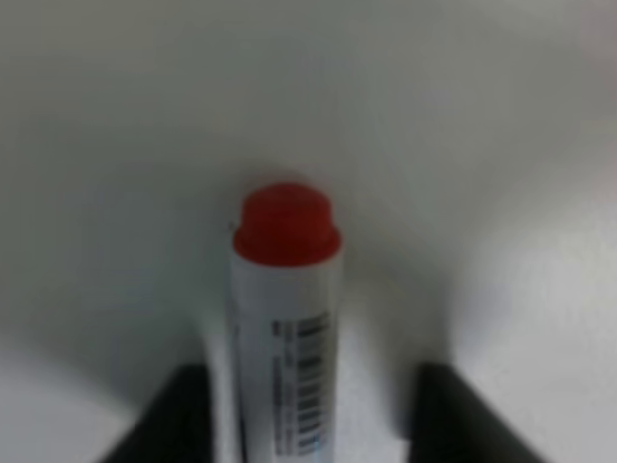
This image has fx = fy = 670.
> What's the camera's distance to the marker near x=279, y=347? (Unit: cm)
Maybe 9.0 centimetres.
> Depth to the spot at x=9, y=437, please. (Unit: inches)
Roughly 4.2 inches from the viewpoint.
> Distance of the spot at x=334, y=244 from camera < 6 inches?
Yes.
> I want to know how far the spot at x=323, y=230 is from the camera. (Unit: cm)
8.7 centimetres or so.
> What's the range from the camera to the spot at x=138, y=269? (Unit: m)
Depth: 0.096 metres.
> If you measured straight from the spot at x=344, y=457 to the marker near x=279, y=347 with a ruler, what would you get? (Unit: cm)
approx 3.4 centimetres
